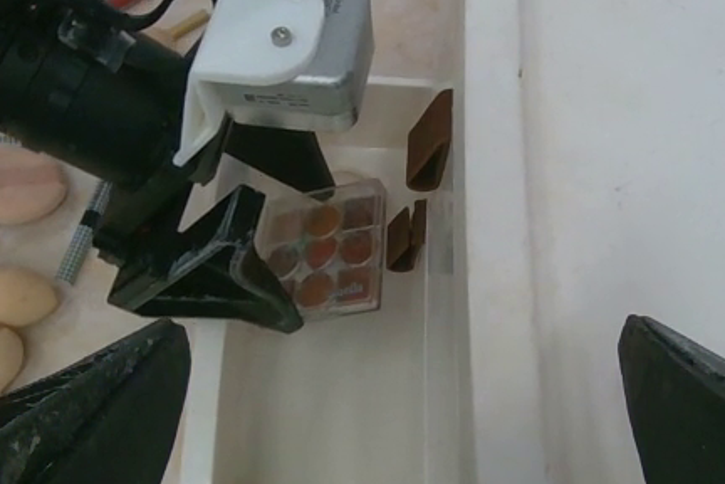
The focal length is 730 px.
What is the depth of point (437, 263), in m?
0.277
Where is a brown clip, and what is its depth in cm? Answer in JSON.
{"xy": [430, 136], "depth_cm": 24.0}
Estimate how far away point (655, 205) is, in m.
0.197
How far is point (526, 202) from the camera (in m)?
0.183
